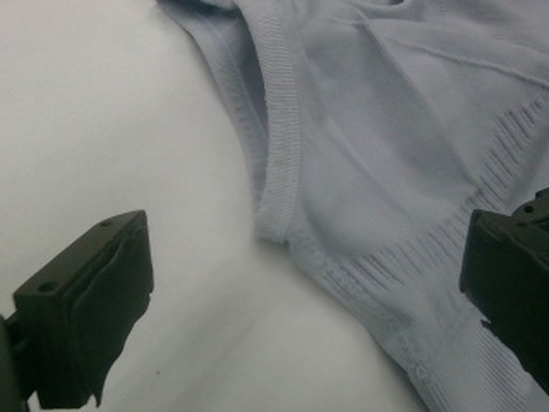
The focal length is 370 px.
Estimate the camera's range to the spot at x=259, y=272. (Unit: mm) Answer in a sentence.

The spot at x=259, y=272 has a depth from the camera of 159 millimeters.

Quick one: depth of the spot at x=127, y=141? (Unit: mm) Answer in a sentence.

The distance from the camera to the spot at x=127, y=141 is 181 millimeters.

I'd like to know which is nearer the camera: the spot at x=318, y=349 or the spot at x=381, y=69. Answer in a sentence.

Of the spot at x=318, y=349 and the spot at x=381, y=69, nearest the camera position is the spot at x=318, y=349.

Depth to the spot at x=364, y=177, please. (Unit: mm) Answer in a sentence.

From the viewpoint of this photo, the spot at x=364, y=177 is 173 millimeters away.

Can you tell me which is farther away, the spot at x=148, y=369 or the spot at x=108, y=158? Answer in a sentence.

Between the spot at x=148, y=369 and the spot at x=108, y=158, the object deeper in the scene is the spot at x=108, y=158.

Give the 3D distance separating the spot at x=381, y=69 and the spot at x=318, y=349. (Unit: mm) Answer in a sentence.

The spot at x=381, y=69 and the spot at x=318, y=349 are 135 millimeters apart.

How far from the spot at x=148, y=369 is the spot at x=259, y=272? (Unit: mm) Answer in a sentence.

The segment joining the spot at x=259, y=272 and the spot at x=148, y=369 has a length of 57 millimeters.

